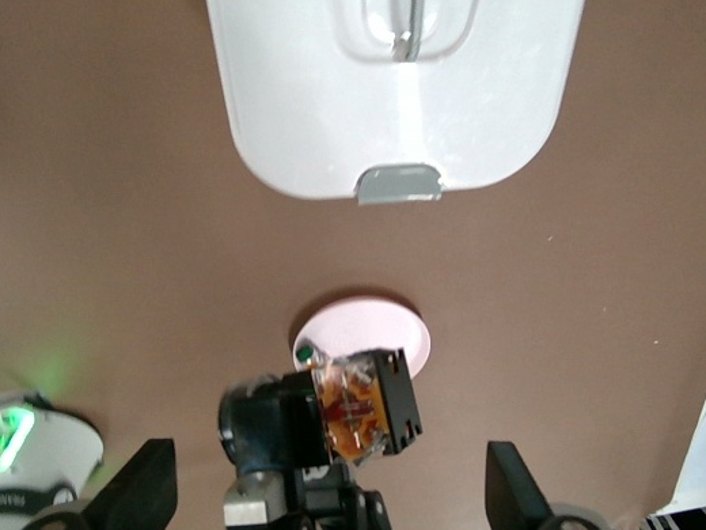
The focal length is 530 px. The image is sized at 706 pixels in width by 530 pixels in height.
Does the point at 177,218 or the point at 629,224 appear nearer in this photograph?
the point at 177,218

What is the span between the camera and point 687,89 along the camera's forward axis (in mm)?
531

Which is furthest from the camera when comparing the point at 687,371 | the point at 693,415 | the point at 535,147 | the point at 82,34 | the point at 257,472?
the point at 693,415

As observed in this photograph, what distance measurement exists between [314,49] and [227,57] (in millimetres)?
55

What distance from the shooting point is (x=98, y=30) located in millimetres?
457

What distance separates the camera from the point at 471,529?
1050mm

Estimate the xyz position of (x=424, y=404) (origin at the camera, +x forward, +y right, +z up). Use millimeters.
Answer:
(796, 109, -212)

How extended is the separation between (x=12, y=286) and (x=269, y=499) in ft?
1.735

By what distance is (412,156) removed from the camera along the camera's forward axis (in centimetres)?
38.3

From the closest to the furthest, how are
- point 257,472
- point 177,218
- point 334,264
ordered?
1. point 257,472
2. point 177,218
3. point 334,264

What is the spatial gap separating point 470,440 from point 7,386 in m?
0.684

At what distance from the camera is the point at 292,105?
35.4cm

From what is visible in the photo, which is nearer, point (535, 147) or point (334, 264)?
point (535, 147)

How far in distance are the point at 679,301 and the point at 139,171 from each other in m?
0.708

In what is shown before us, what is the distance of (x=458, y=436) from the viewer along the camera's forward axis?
33.68 inches

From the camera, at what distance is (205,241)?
59.0 centimetres

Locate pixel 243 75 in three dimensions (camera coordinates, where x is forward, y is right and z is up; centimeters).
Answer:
(33.9, -7.0, 12.1)

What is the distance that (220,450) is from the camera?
0.819m

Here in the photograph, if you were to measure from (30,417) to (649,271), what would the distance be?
84.5cm

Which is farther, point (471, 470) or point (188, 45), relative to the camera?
point (471, 470)

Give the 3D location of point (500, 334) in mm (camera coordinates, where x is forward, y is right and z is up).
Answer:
(722, 204, -97)

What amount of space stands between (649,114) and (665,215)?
143 mm

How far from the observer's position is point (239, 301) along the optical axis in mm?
646
